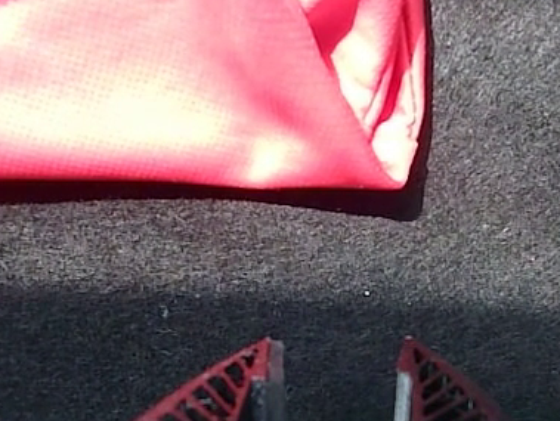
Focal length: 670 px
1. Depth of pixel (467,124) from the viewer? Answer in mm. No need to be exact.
173
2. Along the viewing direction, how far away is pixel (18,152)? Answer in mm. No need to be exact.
159
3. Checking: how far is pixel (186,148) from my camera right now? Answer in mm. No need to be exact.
160
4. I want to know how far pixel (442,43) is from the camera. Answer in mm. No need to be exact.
169
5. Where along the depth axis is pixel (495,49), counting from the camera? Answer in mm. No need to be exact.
170
